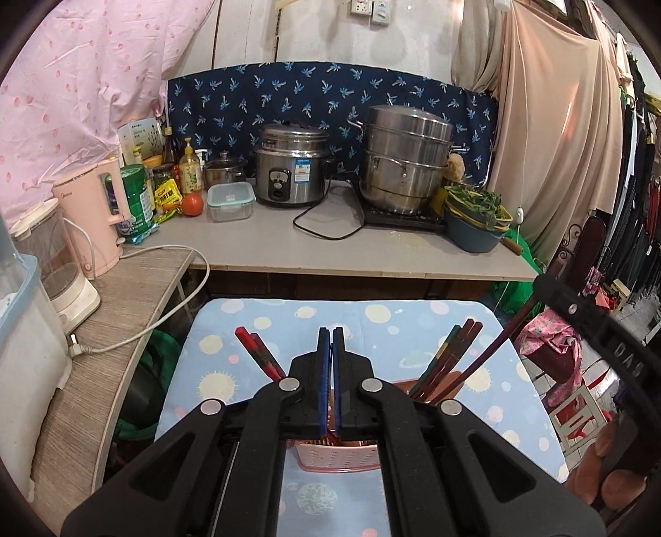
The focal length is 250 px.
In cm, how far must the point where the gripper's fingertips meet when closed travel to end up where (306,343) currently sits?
33.0

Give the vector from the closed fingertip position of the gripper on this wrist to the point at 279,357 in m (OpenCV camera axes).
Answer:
(-0.088, 0.118, 0.282)

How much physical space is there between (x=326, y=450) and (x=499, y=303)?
38.44 inches

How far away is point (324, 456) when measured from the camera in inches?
8.03

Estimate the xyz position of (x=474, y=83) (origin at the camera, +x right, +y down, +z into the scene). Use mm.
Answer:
(645, -834, 785)

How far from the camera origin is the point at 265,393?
0.071 meters

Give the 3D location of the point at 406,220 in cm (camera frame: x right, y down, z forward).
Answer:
(23.1, -14.5, 74.8)

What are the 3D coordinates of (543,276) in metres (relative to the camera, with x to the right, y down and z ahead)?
(0.144, 0.006, 0.127)

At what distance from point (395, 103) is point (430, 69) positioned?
320 mm

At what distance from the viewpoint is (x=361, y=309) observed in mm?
522

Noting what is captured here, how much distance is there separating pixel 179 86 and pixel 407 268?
1.131 m

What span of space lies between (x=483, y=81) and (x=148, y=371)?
1608 millimetres

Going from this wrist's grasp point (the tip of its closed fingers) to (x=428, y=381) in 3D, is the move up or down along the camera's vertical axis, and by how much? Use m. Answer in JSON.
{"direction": "down", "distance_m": 0.077}

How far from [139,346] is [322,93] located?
38.88 inches

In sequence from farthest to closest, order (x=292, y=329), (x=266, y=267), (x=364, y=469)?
(x=266, y=267), (x=292, y=329), (x=364, y=469)

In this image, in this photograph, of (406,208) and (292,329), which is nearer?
(292,329)

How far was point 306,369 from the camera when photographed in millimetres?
90

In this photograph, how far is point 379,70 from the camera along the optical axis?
75.9 cm

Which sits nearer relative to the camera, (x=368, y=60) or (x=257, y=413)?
(x=257, y=413)

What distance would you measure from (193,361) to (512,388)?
1.957 ft

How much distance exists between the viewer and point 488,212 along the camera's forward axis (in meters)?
0.603

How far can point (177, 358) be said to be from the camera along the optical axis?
0.577 meters

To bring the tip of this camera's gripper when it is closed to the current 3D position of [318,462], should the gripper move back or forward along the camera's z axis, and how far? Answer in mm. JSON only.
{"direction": "forward", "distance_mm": 97}

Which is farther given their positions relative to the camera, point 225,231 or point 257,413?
point 225,231

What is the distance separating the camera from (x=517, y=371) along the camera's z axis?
39.1 cm

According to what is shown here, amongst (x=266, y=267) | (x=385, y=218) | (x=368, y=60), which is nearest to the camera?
(x=266, y=267)

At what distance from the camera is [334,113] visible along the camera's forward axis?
873mm
